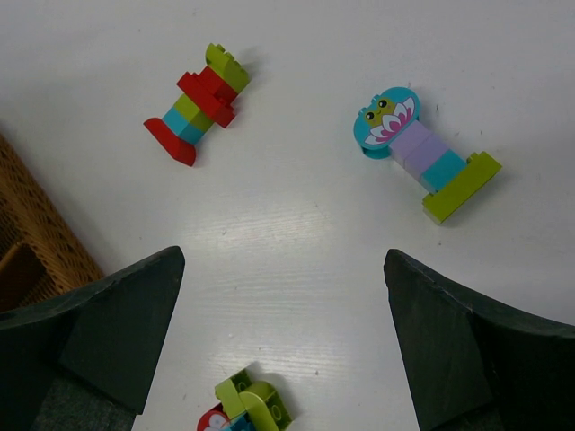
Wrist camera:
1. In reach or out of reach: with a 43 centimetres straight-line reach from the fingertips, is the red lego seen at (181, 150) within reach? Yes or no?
Yes.
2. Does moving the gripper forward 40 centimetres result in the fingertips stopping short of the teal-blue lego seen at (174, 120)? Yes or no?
No.
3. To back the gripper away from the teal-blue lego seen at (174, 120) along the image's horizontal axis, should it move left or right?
Right.
